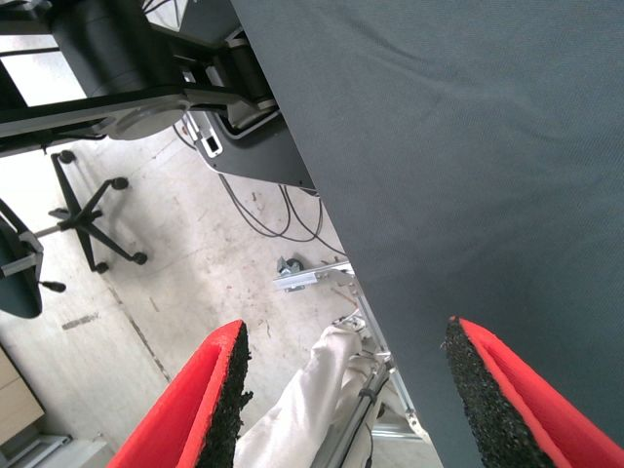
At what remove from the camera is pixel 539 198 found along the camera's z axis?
201mm

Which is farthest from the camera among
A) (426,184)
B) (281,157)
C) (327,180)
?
(281,157)

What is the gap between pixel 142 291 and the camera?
2158 mm

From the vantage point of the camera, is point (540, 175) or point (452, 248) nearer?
point (540, 175)

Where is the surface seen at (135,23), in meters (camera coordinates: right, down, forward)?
(-0.241, -0.291, 0.499)

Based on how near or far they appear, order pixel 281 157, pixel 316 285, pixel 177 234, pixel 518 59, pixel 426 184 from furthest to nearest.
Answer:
pixel 177 234 > pixel 316 285 > pixel 281 157 > pixel 426 184 > pixel 518 59

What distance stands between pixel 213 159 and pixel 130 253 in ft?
4.166

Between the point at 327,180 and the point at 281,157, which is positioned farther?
the point at 281,157

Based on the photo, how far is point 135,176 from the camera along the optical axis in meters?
1.806

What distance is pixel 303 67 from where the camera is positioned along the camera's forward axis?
236 millimetres

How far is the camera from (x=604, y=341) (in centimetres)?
21.2

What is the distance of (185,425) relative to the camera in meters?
0.066

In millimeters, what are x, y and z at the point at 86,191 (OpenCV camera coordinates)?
(-1251, -266, 2045)

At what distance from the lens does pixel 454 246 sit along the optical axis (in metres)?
0.232

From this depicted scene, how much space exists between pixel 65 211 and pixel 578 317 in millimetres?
2472

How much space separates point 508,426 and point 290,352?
1.760 meters

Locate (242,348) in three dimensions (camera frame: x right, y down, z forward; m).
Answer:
(-0.017, 0.025, 0.087)

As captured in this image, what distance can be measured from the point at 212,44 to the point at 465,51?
710 mm

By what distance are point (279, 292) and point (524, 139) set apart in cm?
149.8

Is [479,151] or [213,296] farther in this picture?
[213,296]

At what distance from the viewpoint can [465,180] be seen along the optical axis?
0.215 metres

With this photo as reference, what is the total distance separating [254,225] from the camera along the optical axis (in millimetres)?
1575

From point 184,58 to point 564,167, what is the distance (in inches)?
28.25
